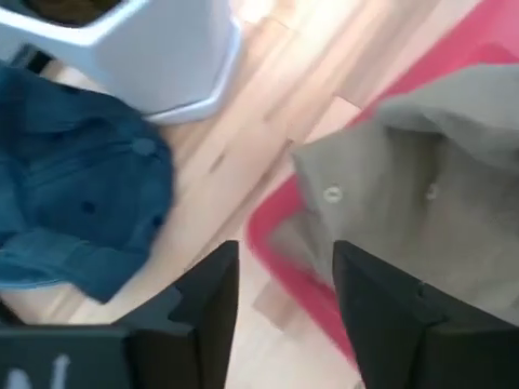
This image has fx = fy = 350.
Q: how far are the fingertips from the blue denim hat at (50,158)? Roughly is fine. 10 inches.
